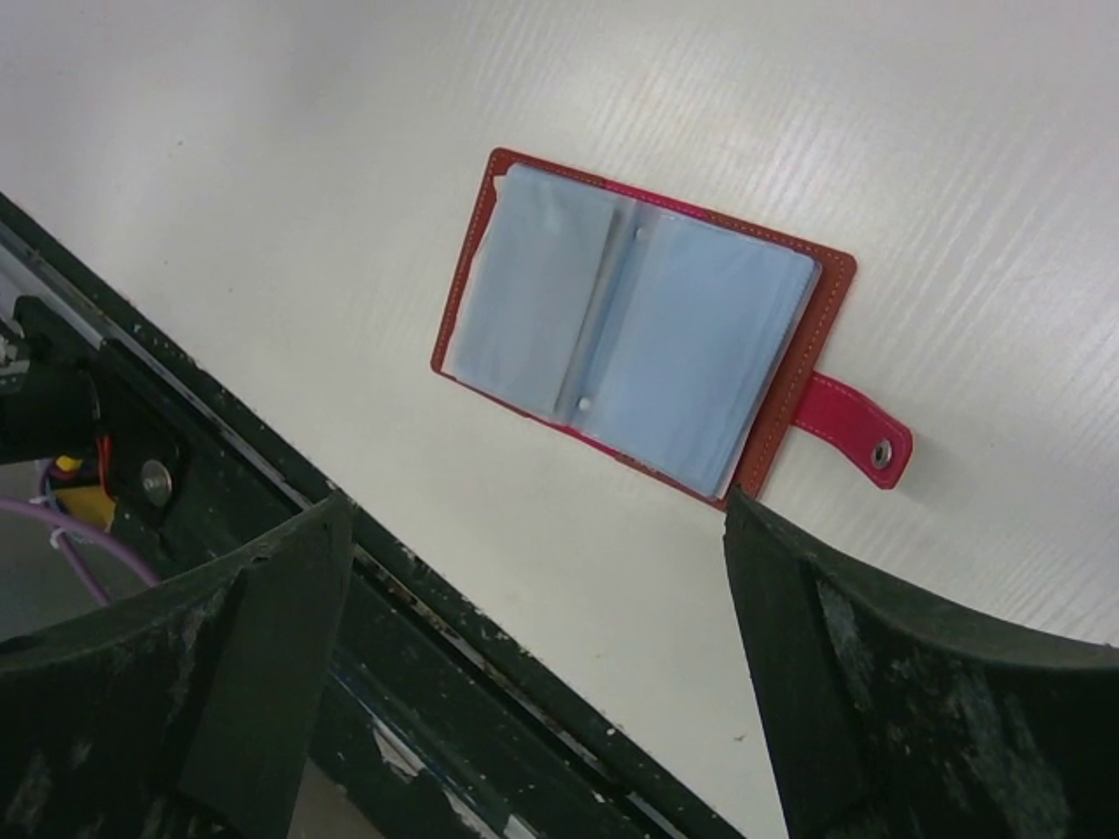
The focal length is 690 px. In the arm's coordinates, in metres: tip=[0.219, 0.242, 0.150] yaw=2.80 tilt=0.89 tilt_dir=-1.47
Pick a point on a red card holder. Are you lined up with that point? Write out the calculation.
Red card holder: pixel (806, 401)
Spot straight below the gripper: (704, 447)
Gap right in the picture: about 0.036 m
Gap up in the picture: about 0.018 m
Picture right, in the arm's axes = (cos(yaw), sin(yaw)) = (cos(2.80), sin(2.80)) = (-0.942, 0.335)
Picture up, in the arm's axes = (-sin(yaw), cos(yaw)) = (-0.335, -0.942)
Move = gap right * picture right + gap up * picture up = 0.036 * (-0.942, 0.335) + 0.018 * (-0.335, -0.942) = (-0.040, -0.005) m
Goal = tip + move = (0.219, 0.242) + (-0.040, -0.005) = (0.179, 0.237) m
Length of the move = sqrt((-0.040)^2 + (-0.005)^2) = 0.040 m
Lined up (within 0.02 m)? 0.040 >= 0.02, so no
